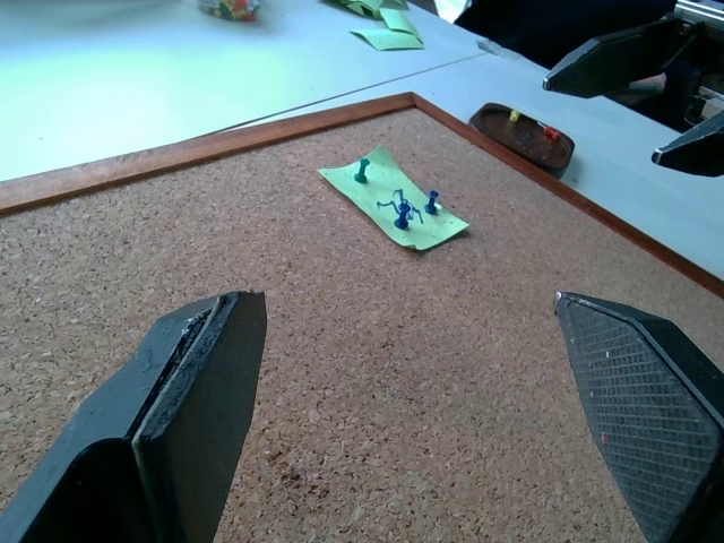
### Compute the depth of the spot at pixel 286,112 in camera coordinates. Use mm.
318

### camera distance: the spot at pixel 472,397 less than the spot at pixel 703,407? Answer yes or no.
no

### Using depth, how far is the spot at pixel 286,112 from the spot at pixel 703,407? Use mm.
307

